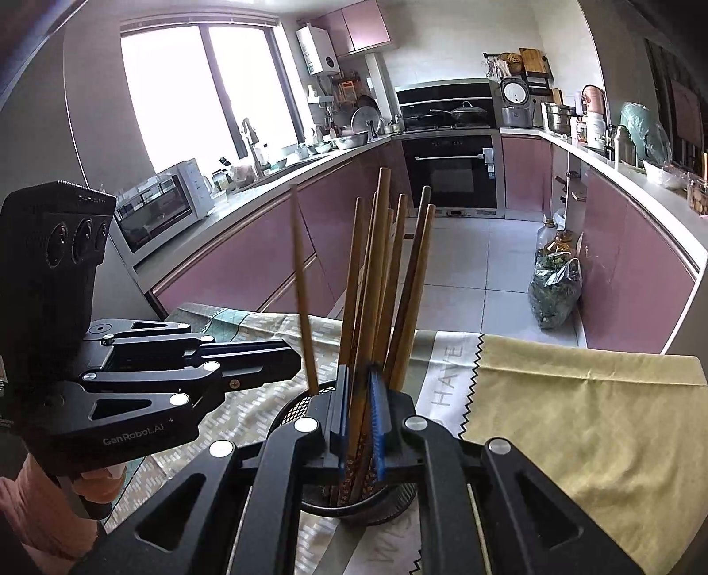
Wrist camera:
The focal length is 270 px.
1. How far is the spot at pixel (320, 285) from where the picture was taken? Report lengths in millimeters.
Around 1318 millimeters.
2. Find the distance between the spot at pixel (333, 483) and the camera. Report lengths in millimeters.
Around 68 millimeters.
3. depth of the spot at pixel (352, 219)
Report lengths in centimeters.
Around 156.1 centimeters.
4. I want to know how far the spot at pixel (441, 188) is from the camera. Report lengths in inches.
Around 81.8 inches.
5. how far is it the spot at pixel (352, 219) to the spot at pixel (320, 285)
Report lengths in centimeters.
Around 50.3 centimeters.
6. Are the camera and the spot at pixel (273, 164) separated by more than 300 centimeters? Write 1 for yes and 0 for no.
0
